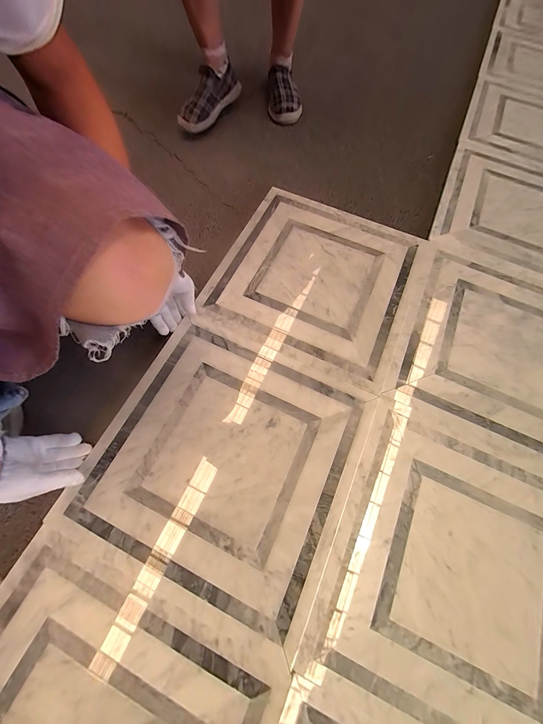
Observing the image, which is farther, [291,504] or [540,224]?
[540,224]

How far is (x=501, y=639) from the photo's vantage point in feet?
1.140

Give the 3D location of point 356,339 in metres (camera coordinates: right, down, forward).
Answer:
(0.166, -0.044, 0.493)

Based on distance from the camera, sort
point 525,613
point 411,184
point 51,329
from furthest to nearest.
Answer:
1. point 411,184
2. point 525,613
3. point 51,329

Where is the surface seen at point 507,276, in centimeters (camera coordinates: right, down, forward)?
(52.3, -19.0, 56.3)

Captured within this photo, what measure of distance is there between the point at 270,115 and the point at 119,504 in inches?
41.98

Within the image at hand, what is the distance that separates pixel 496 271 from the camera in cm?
57.0

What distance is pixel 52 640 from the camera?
32.9 cm

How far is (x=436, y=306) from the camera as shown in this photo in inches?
20.74

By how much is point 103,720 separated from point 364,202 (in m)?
1.020

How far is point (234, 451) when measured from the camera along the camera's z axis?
16.47 inches

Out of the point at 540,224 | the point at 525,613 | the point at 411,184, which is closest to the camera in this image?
the point at 525,613

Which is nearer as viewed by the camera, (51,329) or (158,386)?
(51,329)

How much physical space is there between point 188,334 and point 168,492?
273 millimetres

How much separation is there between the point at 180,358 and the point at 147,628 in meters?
0.386

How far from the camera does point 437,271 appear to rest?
558mm

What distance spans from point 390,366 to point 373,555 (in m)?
0.304

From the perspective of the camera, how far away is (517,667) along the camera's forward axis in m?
0.340

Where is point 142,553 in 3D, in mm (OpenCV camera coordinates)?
(-185, 276, 365)

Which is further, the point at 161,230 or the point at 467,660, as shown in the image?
the point at 467,660

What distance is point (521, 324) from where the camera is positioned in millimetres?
517

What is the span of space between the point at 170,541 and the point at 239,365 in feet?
0.947

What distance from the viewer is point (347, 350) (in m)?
0.487
